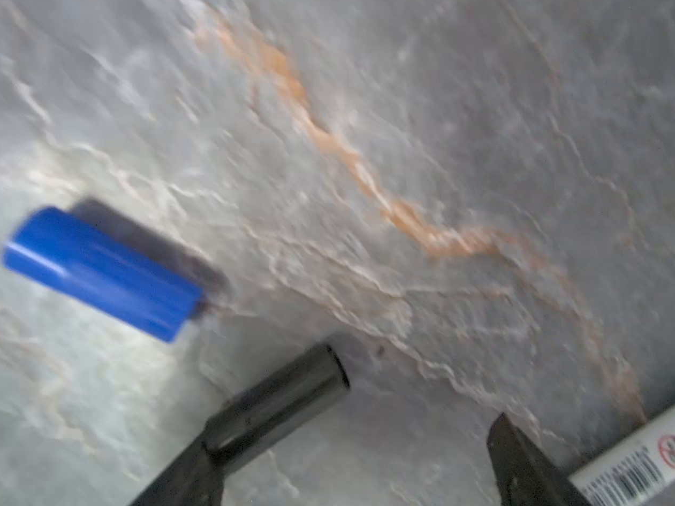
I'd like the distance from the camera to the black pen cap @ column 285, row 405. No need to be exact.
Along the camera's viewing axis, the black pen cap @ column 285, row 405 is 92 mm out.
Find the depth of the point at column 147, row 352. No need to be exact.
The z-distance from the camera to the point at column 147, row 352 is 92 mm.
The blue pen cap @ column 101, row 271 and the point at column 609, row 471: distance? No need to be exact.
Between the blue pen cap @ column 101, row 271 and the point at column 609, row 471, the distance is 149 mm.
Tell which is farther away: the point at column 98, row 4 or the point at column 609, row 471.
As for the point at column 98, row 4 and the point at column 609, row 471, the farther away is the point at column 609, row 471.
